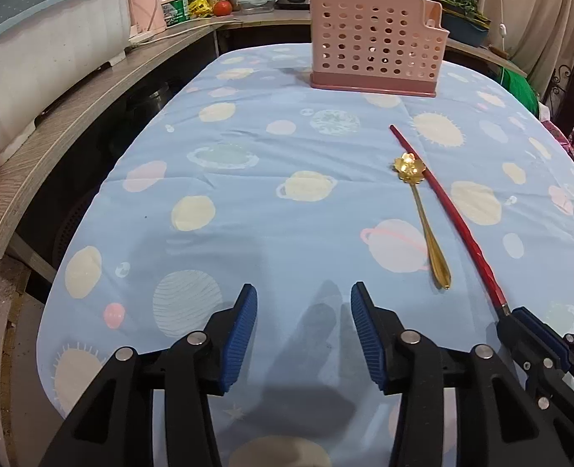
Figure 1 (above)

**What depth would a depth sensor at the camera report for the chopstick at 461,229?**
15.7 centimeters.

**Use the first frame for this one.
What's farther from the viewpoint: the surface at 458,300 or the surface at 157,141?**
The surface at 157,141.

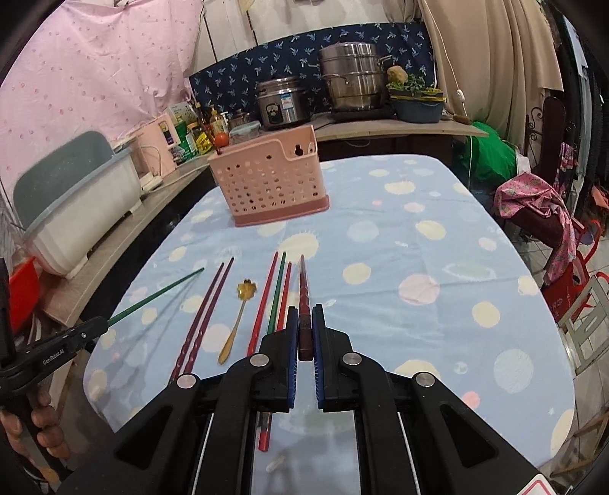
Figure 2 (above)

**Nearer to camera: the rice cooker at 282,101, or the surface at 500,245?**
The surface at 500,245.

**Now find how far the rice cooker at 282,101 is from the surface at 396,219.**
90.2 centimeters.

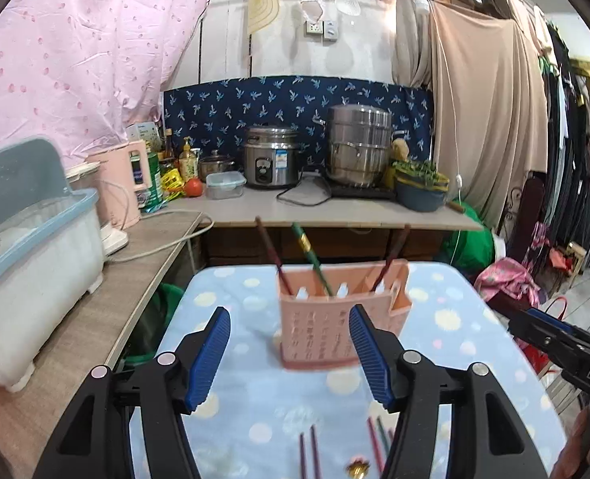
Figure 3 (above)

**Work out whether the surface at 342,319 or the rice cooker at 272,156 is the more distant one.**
The rice cooker at 272,156.

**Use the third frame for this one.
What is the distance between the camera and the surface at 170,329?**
39.1 centimeters.

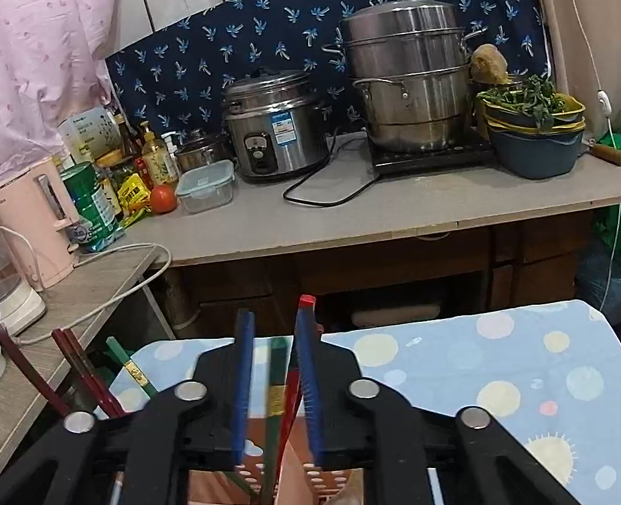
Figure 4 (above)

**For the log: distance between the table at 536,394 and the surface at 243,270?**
65.3 centimeters.

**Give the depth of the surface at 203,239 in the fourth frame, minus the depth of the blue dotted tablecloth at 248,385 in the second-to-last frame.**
41.6 centimeters.

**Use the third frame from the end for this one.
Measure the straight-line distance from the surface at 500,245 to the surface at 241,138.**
105.6 centimeters.

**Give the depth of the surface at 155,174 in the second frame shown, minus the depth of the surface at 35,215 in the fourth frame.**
17.3 centimeters.

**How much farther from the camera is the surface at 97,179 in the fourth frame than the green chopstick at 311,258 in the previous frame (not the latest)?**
51.6 centimeters.

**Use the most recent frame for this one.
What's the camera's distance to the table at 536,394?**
30.3 centimeters.

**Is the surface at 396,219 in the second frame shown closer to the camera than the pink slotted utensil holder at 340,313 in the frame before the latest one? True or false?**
False.

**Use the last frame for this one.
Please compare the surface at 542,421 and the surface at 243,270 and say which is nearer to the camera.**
The surface at 542,421.

